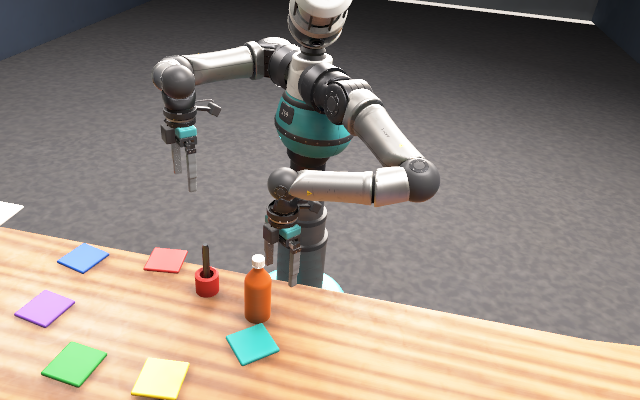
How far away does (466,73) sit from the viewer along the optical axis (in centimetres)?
529.4

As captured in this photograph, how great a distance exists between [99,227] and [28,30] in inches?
127.50

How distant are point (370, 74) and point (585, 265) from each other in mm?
2967

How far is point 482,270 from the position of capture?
2.58 metres

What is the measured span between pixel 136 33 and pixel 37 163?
2.96 m

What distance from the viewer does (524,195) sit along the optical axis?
3.25m

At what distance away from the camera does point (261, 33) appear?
5990 millimetres

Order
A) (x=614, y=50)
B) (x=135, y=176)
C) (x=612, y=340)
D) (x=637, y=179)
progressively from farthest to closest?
(x=614, y=50) > (x=637, y=179) > (x=135, y=176) > (x=612, y=340)

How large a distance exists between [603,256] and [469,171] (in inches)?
39.63

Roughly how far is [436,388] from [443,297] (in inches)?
54.10

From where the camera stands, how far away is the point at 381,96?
4.54 m

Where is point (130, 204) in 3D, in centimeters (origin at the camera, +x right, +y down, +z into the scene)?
(-104.5, 2.5, 283.4)

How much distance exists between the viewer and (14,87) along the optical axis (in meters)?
4.09

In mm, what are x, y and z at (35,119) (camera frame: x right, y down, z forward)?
(-2013, -570, 3635)

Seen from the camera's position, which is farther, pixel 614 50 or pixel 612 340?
pixel 614 50

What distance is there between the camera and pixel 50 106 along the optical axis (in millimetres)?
3839

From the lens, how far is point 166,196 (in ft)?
9.61

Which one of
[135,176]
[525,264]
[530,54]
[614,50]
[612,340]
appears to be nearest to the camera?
[612,340]

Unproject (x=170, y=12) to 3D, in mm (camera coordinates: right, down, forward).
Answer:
(-1891, -2371, 6497)

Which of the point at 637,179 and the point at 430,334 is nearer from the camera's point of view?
the point at 430,334

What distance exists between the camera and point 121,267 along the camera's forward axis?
4.248ft

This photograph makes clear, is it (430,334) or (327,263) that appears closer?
(430,334)

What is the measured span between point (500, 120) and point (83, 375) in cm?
395.0
